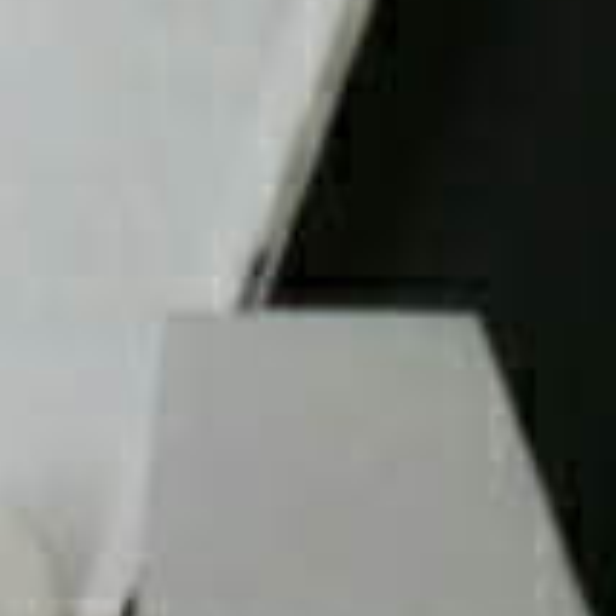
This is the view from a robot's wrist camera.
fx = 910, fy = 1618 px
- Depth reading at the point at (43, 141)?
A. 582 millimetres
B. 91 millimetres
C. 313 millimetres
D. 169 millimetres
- D
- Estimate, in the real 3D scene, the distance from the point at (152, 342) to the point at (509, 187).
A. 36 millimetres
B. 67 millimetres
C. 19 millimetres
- B
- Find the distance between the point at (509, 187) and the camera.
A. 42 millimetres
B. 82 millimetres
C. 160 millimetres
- C
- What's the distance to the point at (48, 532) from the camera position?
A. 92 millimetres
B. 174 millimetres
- B
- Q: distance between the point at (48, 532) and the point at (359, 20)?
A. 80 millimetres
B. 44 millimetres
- A
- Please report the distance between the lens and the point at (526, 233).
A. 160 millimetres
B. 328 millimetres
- A
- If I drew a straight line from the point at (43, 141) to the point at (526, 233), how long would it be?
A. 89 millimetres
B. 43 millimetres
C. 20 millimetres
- A
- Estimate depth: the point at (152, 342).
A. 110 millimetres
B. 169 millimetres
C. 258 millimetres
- B
